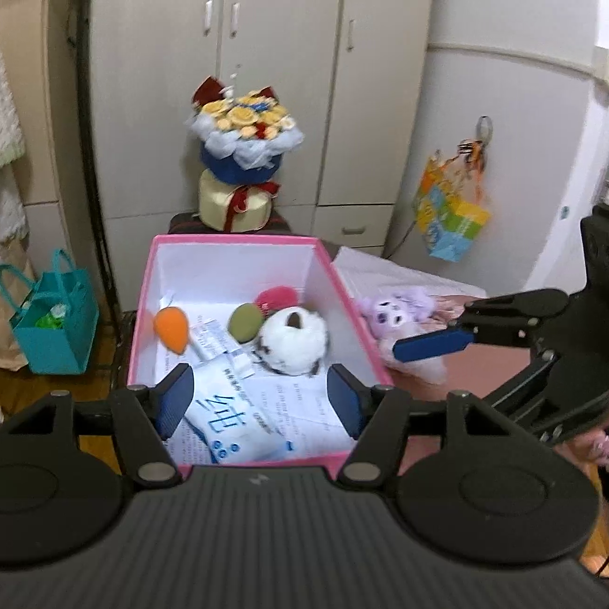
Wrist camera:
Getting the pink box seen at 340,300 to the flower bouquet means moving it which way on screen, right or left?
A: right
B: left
B
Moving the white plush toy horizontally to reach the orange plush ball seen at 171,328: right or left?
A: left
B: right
A
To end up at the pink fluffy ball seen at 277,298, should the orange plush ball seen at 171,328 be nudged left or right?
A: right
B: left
A
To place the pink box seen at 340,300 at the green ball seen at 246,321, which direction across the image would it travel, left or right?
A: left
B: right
A
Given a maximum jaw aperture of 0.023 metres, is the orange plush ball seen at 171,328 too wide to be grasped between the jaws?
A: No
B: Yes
B
